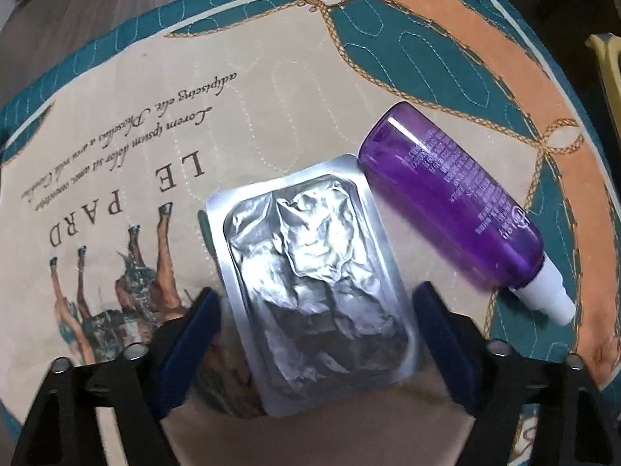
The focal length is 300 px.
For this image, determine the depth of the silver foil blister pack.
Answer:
113 millimeters.
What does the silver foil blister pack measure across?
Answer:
71 millimeters.
